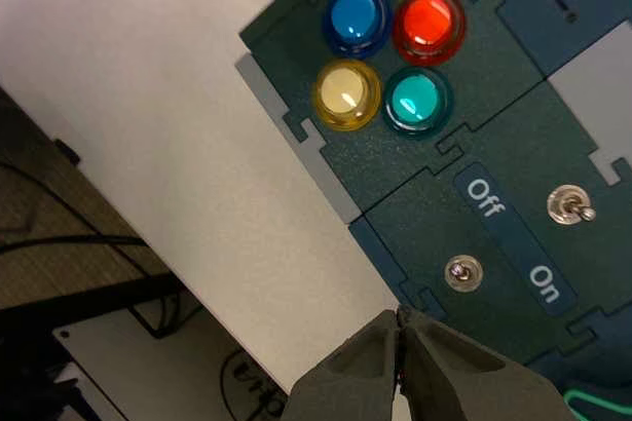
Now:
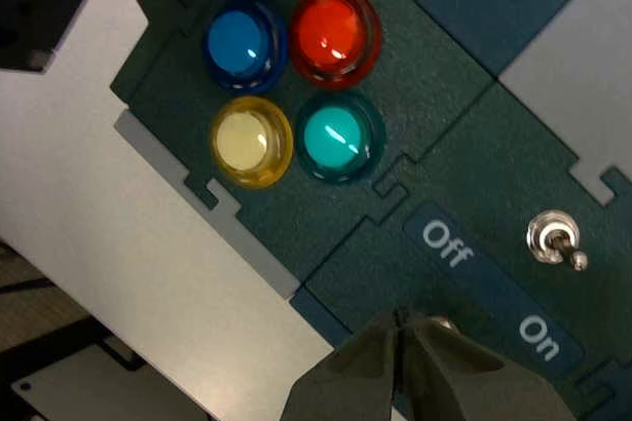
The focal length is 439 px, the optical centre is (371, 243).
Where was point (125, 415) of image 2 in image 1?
[149, 377]
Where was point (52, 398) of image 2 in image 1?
[87, 349]
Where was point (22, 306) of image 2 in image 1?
[26, 280]
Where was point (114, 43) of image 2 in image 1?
out of view
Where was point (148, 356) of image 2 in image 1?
[210, 304]
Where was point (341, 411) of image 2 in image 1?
on the gripper
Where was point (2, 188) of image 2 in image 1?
[103, 138]
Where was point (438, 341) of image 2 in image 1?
on the gripper
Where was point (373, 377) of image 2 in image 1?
on the gripper
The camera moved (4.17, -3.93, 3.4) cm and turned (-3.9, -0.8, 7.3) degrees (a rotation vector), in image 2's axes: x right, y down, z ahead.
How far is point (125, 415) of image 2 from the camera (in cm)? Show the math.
Match in image 1: (149, 377)
Lens distortion: small
With the camera's turn undone = (149, 377) rotated by (3.9, 0.8, -7.3) degrees = (177, 370)
Parallax in x = 177 - 125 = 52 px
Pixels from centre = 177 - 371 = -194 px
Depth = (focal length · move right - pixels from centre · move ahead) / parallax = (439 · 4.17 - (-194) · 3.4) / 52 = (1830.63 - (-659.6)) / 52 = 2490.23 / 52 = 47.9 cm
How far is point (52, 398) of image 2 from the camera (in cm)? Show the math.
Match in image 1: (87, 349)
Lens distortion: small
With the camera's turn undone = (87, 349) rotated by (3.9, 0.8, -7.3) degrees = (114, 351)
Parallax in x = 114 - 52 = 62 px
Pixels from centre = 114 - 371 = -257 px
Depth = (focal length · move right - pixels from centre · move ahead) / parallax = (439 · 4.17 - (-257) · 3.4) / 62 = (1830.63 - (-873.8)) / 62 = 2704.43 / 62 = 43.6 cm
